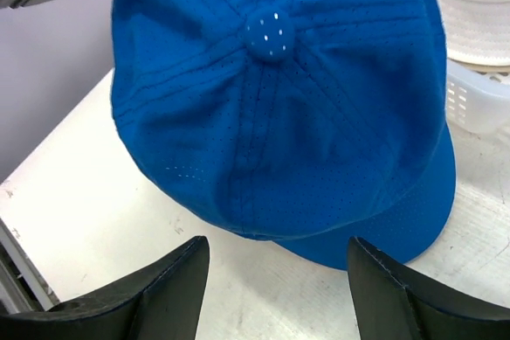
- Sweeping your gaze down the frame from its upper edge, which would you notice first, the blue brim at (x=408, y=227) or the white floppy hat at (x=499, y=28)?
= the white floppy hat
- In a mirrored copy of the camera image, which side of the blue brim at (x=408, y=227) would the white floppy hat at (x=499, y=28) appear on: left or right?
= left
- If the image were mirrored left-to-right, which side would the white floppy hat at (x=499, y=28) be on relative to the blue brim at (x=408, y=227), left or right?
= left
